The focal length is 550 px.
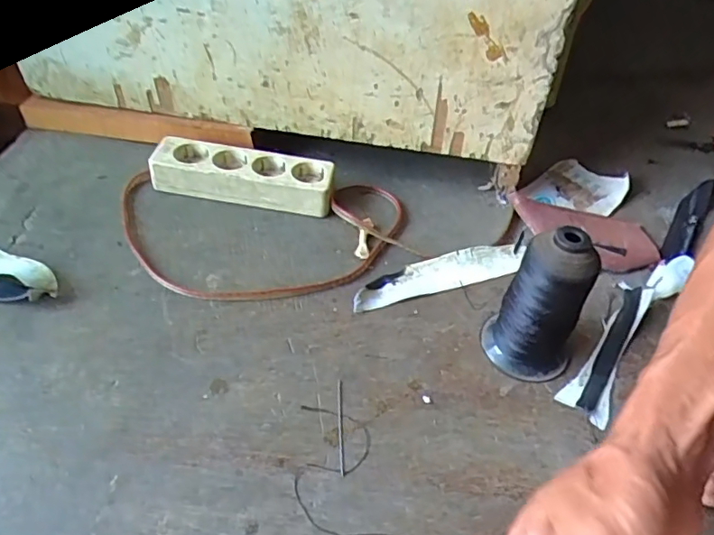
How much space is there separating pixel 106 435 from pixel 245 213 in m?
0.272

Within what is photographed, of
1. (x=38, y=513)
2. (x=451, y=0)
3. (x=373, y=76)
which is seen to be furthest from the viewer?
(x=373, y=76)

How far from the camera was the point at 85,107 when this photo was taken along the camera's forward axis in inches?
25.55

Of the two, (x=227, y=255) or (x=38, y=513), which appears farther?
(x=227, y=255)

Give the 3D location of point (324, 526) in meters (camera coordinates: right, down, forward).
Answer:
(-0.023, 0.182, 0.386)

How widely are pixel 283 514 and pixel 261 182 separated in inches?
13.15

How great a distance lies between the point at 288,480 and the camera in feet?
1.331

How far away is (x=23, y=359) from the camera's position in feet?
1.483

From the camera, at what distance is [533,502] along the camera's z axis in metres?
0.281

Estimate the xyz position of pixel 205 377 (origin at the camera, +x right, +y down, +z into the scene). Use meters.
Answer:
(-0.126, 0.092, 0.458)

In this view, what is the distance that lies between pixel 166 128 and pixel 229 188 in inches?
5.26

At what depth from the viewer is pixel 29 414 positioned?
42.2 centimetres

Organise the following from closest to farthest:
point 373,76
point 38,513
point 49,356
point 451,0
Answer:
point 38,513, point 49,356, point 451,0, point 373,76

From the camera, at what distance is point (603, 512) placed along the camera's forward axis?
0.256m

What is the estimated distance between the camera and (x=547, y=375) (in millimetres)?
488

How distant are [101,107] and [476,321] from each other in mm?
498

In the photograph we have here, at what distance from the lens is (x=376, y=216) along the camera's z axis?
62.0cm

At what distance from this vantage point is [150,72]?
0.603 meters

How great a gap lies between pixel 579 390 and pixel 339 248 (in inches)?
10.52

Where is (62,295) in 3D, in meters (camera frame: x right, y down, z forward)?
(-0.267, 0.025, 0.499)

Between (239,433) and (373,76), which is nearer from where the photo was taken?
(239,433)

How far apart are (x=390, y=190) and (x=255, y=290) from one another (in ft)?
0.711

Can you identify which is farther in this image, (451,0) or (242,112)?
(242,112)
